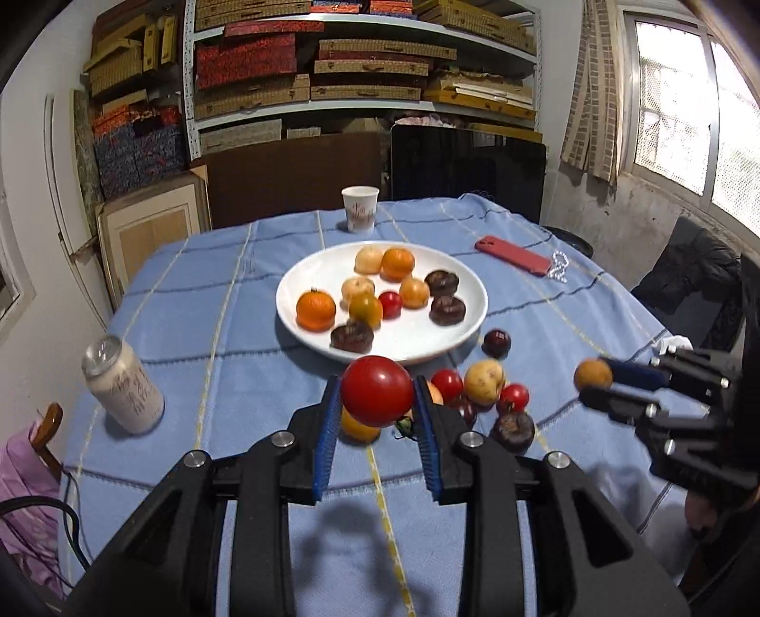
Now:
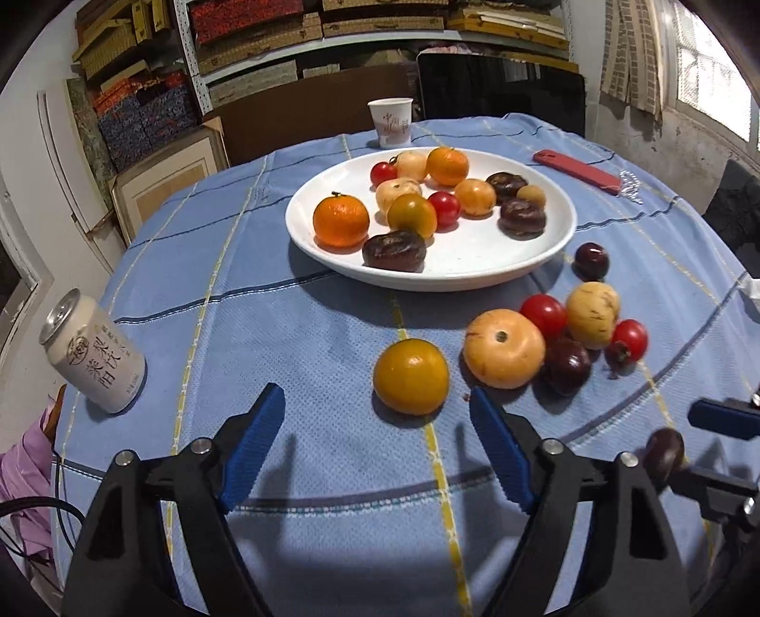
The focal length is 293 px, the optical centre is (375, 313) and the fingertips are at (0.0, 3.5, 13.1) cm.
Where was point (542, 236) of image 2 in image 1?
[460, 324]
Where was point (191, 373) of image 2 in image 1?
[206, 409]
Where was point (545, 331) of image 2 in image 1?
[445, 395]
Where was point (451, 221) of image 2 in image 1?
[394, 313]
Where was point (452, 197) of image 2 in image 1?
[397, 295]
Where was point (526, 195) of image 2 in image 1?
[453, 291]
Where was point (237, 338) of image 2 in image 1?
[239, 387]
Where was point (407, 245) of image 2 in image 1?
[360, 334]
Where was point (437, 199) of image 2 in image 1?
[385, 296]
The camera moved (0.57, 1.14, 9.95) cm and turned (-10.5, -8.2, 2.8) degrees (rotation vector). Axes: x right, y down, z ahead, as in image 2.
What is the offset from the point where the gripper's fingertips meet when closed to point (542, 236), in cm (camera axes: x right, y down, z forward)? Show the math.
In image 1: (460, 324)
Lens distortion: too large to triangulate
Estimated depth: about 20.6 cm
Right of the camera: about 13.6 cm
Down from the camera: about -6.3 cm
Offset = (right, down, depth) - fingertips = (13.6, -6.3, 20.6) - (0.0, 3.5, 13.1) = (13.6, -9.8, 7.5) cm
Between the fingers? no
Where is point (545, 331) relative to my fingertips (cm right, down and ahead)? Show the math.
In image 1: (445, 395)
Lens distortion: too large to triangulate
Estimated depth: about 14.1 cm
Right of the camera: about 9.3 cm
Down from the camera: about 1.0 cm
Offset = (right, down, depth) - fingertips = (9.3, 1.0, 14.1) - (0.0, 3.5, 13.1) = (9.3, -2.5, 1.0) cm
Between the fingers? no
